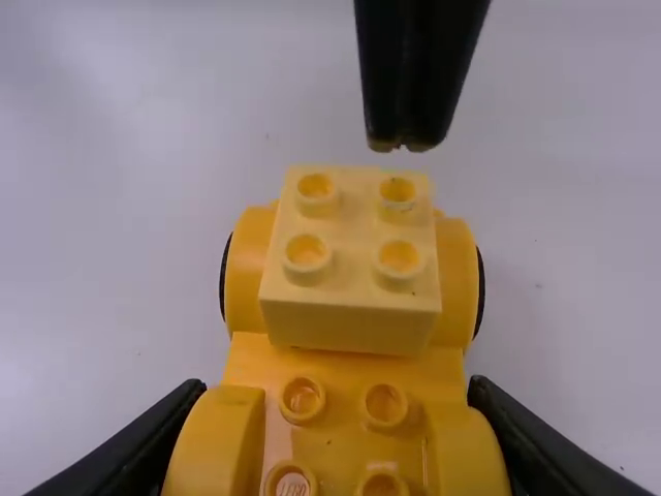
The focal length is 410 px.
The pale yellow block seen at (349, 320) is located 28 mm from the end effector's fingertips.
